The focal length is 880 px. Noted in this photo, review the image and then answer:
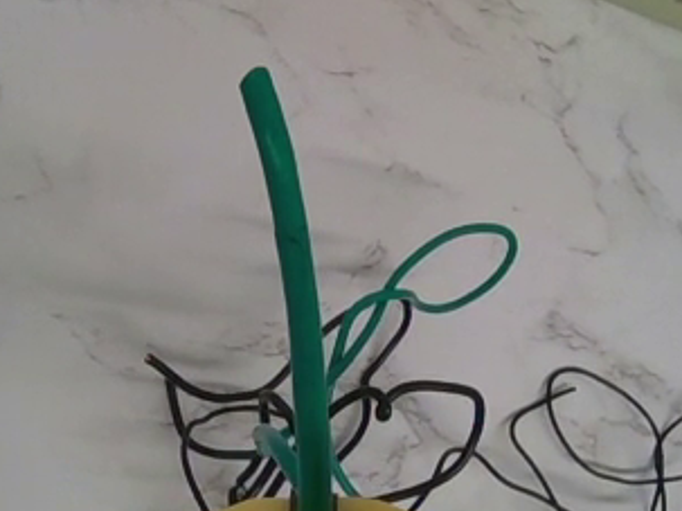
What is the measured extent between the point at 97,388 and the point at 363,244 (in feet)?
0.360

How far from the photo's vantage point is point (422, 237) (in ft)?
1.094

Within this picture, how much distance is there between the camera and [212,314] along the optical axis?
285mm

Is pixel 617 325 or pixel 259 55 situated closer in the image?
pixel 259 55

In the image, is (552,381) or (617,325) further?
(617,325)

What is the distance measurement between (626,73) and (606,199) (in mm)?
67

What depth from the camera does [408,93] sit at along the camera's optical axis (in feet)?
1.138

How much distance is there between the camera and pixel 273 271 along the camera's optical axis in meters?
0.299

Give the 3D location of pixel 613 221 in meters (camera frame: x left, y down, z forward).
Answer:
(-0.118, -0.014, 0.385)

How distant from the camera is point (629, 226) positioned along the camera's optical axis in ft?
1.281

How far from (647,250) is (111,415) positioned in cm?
24.7

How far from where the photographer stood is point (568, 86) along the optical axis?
0.392m

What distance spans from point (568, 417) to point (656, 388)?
52mm

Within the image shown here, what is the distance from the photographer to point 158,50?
0.298 m

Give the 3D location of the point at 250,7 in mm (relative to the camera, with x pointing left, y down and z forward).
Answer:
(33, -90, 321)

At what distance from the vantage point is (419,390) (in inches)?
12.46

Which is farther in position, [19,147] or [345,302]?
[345,302]
